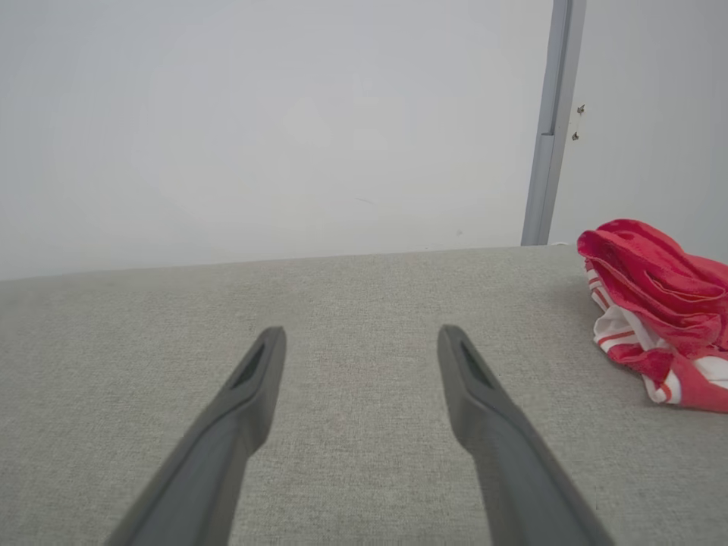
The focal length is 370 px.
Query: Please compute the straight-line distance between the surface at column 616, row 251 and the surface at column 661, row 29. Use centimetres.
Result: Roughly 52.1 centimetres in a straight line.
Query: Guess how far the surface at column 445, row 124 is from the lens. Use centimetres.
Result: I'd say 54.7 centimetres.
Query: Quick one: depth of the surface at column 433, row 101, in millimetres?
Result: The surface at column 433, row 101 sits about 531 millimetres away.
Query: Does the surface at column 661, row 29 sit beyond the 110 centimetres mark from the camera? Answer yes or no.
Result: no
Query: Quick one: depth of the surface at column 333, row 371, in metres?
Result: Roughly 0.266 metres.
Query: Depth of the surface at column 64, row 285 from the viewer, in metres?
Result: About 0.437 metres.
